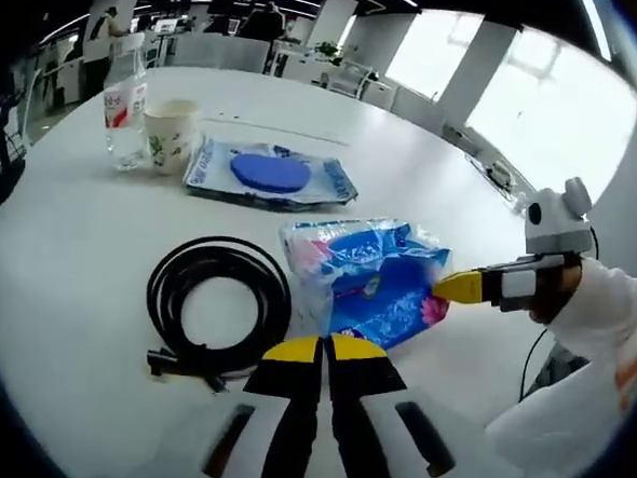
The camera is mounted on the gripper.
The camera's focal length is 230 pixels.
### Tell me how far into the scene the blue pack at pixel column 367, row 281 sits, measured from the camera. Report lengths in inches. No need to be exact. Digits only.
6

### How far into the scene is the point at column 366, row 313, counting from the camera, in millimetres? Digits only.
151

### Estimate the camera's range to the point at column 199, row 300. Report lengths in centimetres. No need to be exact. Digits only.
16

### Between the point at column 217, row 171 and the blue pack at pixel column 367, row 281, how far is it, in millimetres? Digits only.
219

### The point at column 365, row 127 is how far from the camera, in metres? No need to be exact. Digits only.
0.60

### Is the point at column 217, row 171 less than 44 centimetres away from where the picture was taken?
yes

